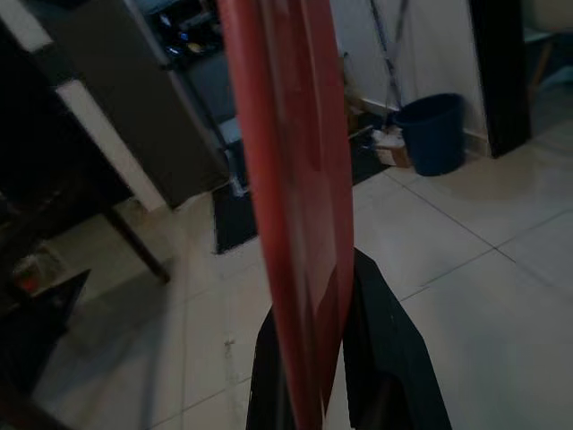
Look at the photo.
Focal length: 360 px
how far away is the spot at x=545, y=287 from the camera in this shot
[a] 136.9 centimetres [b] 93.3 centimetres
[b] 93.3 centimetres
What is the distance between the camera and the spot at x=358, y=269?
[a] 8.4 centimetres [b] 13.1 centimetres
[a] 8.4 centimetres
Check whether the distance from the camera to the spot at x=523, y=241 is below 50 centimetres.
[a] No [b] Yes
[a] No
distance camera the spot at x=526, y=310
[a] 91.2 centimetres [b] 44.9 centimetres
[a] 91.2 centimetres
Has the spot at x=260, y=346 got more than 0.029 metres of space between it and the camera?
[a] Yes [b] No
[a] Yes
